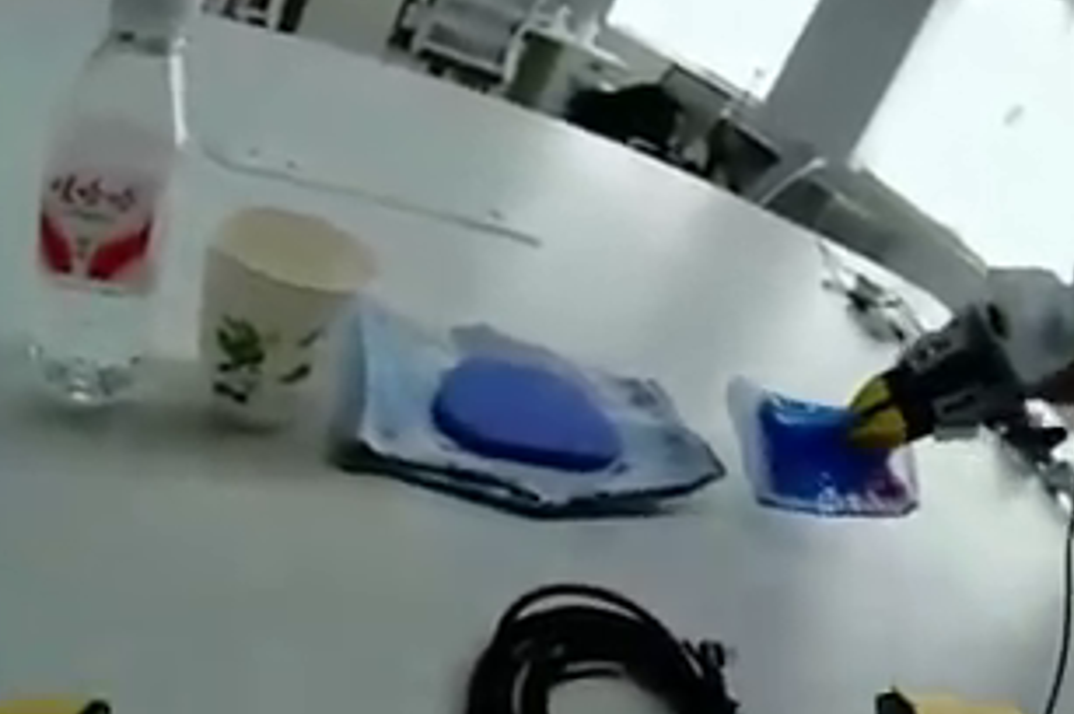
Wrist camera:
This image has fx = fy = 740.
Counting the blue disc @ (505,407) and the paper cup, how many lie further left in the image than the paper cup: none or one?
None.
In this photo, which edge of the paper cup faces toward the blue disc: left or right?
Right.
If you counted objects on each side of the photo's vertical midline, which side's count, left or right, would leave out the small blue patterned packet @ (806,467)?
Left.
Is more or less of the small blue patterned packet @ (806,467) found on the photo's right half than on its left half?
More.
